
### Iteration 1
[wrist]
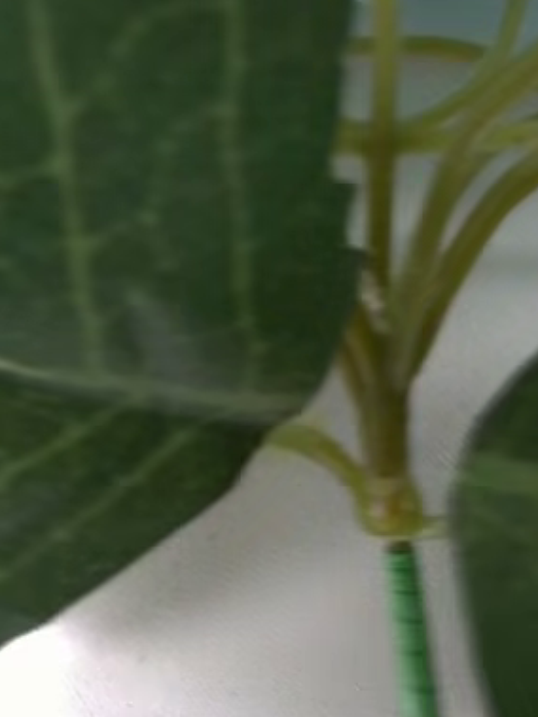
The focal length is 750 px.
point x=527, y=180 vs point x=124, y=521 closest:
point x=124, y=521

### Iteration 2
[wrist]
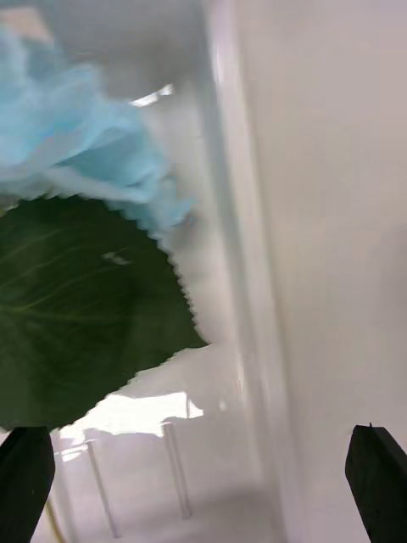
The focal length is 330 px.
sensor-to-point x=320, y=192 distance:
0.202 m
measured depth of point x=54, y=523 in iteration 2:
0.211 m
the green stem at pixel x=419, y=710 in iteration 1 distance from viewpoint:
0.102 m
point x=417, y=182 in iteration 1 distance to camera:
0.087 m
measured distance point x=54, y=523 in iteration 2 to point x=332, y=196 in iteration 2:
0.271 m
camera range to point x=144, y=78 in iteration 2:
0.179 m
